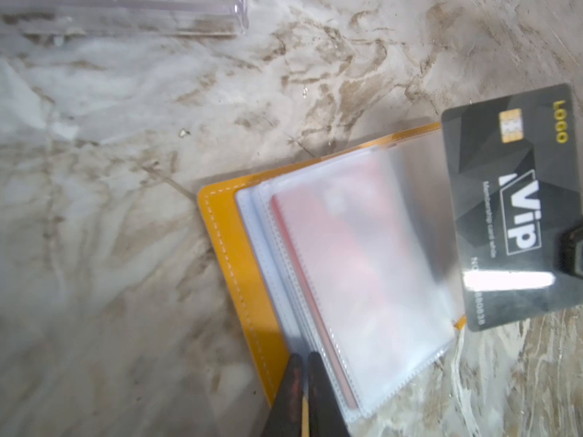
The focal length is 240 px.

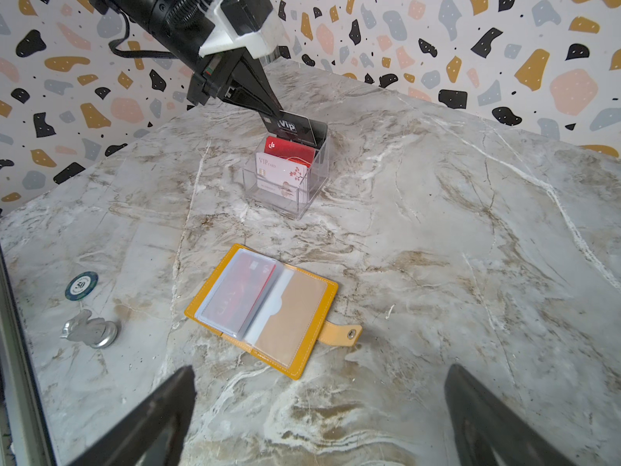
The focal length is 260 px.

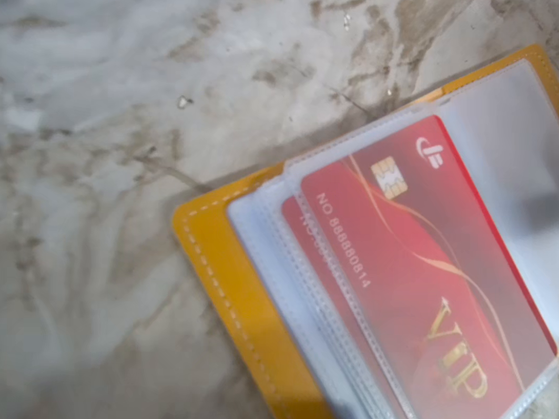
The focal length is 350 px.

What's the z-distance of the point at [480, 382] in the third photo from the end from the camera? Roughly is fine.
Roughly 133 mm from the viewpoint.
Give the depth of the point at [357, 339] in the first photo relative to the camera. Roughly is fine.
97 mm from the camera.
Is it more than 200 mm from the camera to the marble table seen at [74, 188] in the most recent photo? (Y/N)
N
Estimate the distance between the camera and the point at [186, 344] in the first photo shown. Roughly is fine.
I'd estimate 88 mm.
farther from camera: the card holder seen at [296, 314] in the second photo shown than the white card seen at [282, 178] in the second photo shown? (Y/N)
N
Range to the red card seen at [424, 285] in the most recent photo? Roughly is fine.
About 95 mm from the camera.
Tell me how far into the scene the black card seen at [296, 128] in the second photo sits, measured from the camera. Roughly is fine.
I'd say 401 mm.
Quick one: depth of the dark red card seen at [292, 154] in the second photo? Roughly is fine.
About 391 mm.
